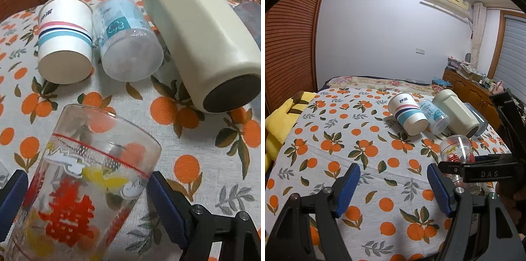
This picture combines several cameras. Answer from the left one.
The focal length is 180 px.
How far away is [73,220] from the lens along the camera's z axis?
0.073 meters

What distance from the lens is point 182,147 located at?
13.6cm

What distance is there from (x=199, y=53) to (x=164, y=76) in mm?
67

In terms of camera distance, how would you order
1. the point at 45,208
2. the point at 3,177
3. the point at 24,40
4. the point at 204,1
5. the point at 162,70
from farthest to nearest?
the point at 24,40 → the point at 162,70 → the point at 3,177 → the point at 204,1 → the point at 45,208

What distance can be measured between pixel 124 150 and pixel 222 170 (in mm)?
90

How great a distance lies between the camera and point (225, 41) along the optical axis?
90 millimetres

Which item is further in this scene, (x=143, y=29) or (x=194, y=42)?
(x=143, y=29)

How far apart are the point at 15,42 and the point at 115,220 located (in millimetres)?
314

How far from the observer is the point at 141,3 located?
0.237m

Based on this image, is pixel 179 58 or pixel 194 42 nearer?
pixel 194 42

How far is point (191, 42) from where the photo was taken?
0.105 meters

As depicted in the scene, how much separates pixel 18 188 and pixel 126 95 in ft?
0.386

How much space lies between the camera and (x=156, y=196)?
10.5 centimetres

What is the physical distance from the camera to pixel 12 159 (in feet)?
0.457

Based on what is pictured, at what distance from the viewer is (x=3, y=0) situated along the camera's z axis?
0.569 metres

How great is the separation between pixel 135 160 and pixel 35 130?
0.373 feet

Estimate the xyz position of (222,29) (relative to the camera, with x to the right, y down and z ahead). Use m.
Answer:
(0.065, -0.063, 0.092)

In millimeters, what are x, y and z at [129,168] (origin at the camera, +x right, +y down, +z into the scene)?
(0, 19, 86)

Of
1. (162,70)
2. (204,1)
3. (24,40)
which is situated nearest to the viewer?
(204,1)

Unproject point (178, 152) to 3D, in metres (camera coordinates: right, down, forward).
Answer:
(0.038, 0.017, 0.135)

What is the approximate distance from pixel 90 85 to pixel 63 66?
34 millimetres

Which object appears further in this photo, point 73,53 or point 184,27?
point 73,53

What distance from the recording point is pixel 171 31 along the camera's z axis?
0.405ft
